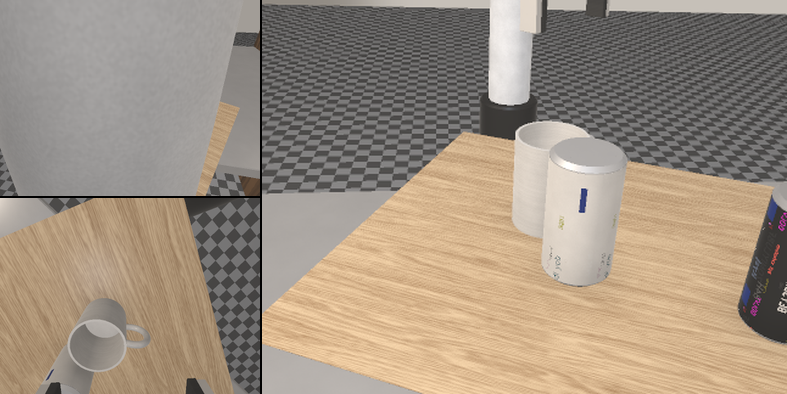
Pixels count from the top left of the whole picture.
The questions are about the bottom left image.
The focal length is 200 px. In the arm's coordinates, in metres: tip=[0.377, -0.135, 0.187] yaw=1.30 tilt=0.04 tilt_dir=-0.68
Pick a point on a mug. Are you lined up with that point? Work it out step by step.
Mug: at (102, 337)
Spot straight below the gripper: (124, 309)
Gap right in the image ≈ -0.040 m
Gap up in the image ≈ -0.051 m
Image right, in the arm's axes = (cos(yaw), sin(yaw)) = (cos(1.30), sin(1.30)) = (0.267, 0.964)
Image up, in the arm's axes = (-sin(yaw), cos(yaw)) = (-0.964, 0.267)
Move = gap right * image right + gap up * image up = -0.040 * (0.267, 0.964) + (-0.051) * (-0.964, 0.267) = (0.038, -0.052) m
New position = tip + move = (0.377, -0.135) + (0.038, -0.052) = (0.415, -0.187) m
Distance to move = sqrt(0.038^2 + (-0.052)^2) = 0.064 m
Lined up (within 0.02 m)? 0.064 >= 0.02, so no
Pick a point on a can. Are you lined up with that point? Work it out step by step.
Can: at (70, 386)
Spot straight below the gripper: (124, 309)
Gap right in the image ≈ -0.067 m
Gap up in the image ≈ -0.060 m
Image right, in the arm's axes = (cos(yaw), sin(yaw)) = (cos(1.30), sin(1.30)) = (0.267, 0.964)
Image up, in the arm's axes = (-sin(yaw), cos(yaw)) = (-0.964, 0.267)
Move = gap right * image right + gap up * image up = -0.067 * (0.267, 0.964) + (-0.060) * (-0.964, 0.267) = (0.040, -0.081) m
New position = tip + move = (0.377, -0.135) + (0.040, -0.081) = (0.417, -0.216) m
Distance to move = sqrt(0.040^2 + (-0.081)^2) = 0.090 m
Lined up (within 0.02 m)? 0.090 >= 0.02, so no
